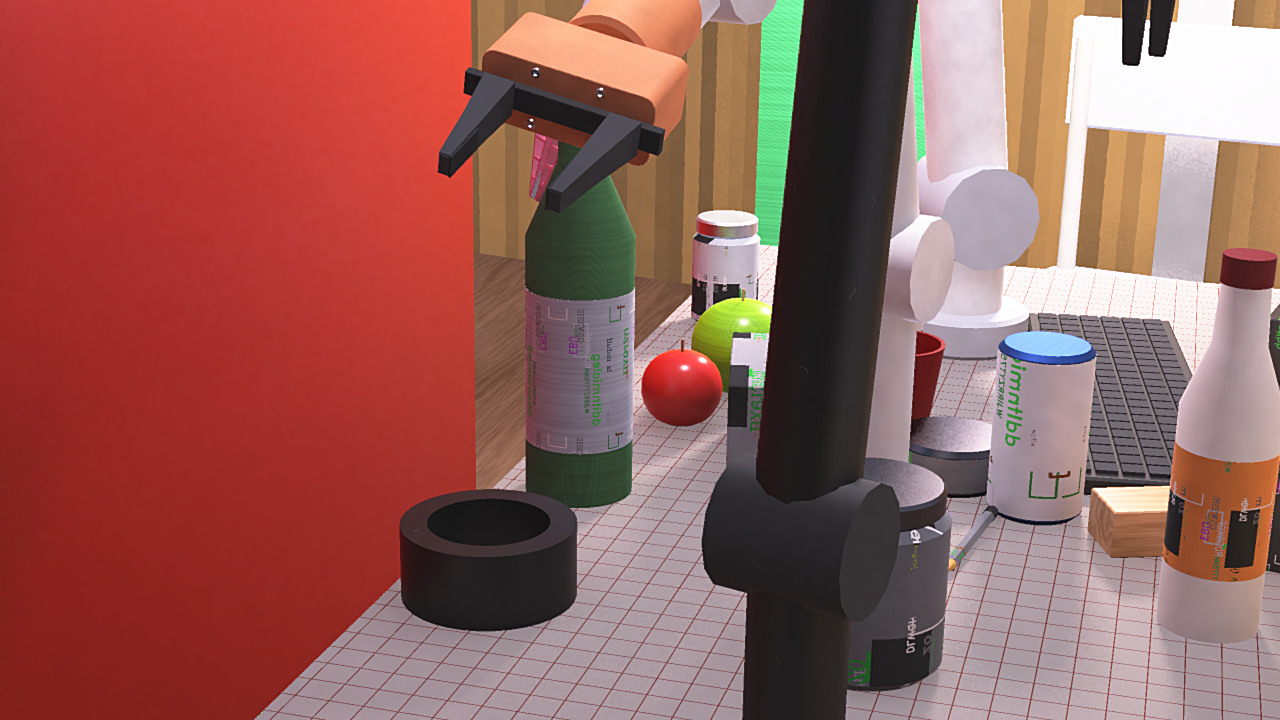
How far off is the bottle @ x=580, y=347 from whoever took this picture, in feet? No need to be exact. Just the number.
Answer:
4
By how much does the camera's distance to the can @ x=1040, y=427 exceed its distance to the surface at x=808, y=125, in feet? No need to be exact. Just the number.
Answer:
2
Tell me the distance from the camera to the block @ x=1129, y=520. (in feet) No need to be exact. Just the number.
Answer:
4
Let me know whether the surface at x=1158, y=614 is farther from the camera than 6 feet. (Y/N)
Answer:
N.
